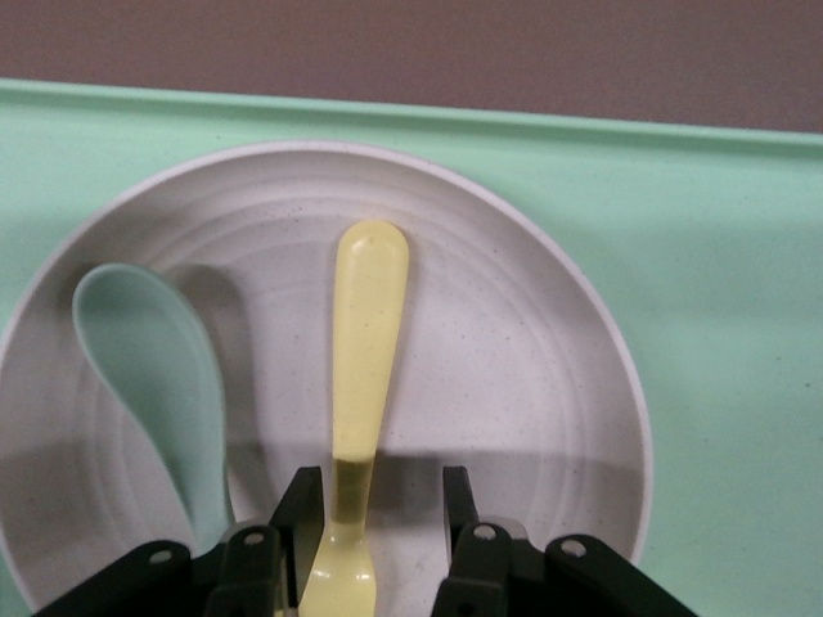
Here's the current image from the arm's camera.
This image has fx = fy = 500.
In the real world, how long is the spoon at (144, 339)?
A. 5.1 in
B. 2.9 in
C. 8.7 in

B

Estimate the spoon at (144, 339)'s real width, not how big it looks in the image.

1.1 in

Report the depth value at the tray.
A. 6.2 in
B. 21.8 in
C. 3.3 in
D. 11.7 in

A

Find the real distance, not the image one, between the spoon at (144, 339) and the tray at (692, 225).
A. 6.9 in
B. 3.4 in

A

